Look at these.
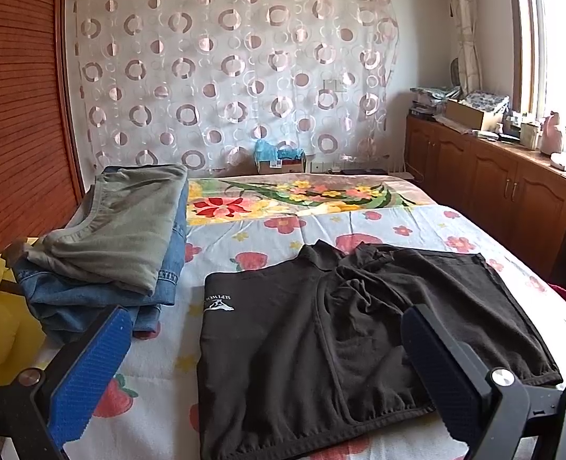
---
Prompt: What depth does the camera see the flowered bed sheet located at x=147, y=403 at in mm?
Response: 239 millimetres

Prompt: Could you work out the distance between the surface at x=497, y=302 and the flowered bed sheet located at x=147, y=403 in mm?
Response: 405 millimetres

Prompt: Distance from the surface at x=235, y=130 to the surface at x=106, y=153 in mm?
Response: 927 millimetres

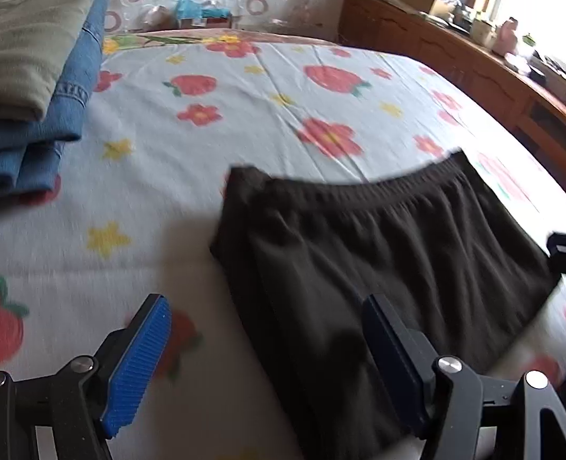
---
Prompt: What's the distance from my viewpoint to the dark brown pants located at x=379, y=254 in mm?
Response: 162 millimetres

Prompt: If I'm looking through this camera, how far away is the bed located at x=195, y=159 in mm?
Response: 208 millimetres

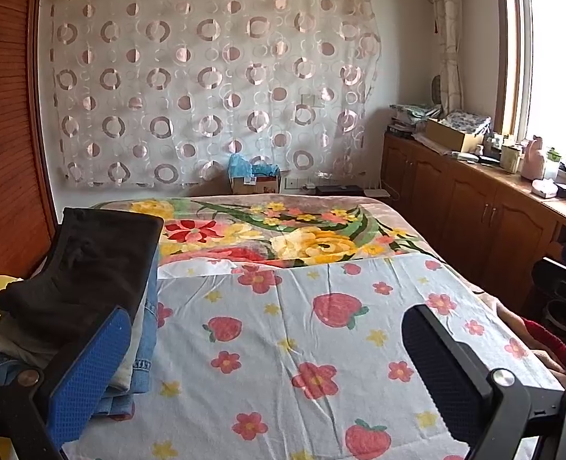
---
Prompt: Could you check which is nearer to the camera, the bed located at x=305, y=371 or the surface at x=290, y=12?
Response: the bed located at x=305, y=371

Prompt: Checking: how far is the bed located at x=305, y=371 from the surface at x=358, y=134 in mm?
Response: 2041 millimetres

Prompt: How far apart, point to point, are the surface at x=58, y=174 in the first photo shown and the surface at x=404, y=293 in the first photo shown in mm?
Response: 1205 millimetres

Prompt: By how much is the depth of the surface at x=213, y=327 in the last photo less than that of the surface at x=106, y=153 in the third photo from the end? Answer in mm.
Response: 1582 millimetres

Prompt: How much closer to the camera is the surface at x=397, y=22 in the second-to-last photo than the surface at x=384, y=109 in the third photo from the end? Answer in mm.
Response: 619 millimetres

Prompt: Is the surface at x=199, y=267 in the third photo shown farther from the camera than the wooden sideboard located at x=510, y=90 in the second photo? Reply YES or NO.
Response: NO

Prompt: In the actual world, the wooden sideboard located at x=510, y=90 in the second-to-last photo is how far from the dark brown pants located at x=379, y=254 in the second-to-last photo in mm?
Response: 1381 millimetres

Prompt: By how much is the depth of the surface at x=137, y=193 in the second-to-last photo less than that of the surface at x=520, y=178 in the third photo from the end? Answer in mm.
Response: 1055 millimetres

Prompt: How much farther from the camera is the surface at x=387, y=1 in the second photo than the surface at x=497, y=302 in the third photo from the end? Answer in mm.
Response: 1177 millimetres

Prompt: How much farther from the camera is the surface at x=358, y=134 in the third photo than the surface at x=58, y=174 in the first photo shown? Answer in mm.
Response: 1150 millimetres

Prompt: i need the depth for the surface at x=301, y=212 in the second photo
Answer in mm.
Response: 164 millimetres

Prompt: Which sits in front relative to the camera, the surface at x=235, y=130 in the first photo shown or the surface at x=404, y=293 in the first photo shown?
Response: the surface at x=404, y=293 in the first photo shown

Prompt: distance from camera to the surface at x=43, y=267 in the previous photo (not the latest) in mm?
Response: 134 millimetres

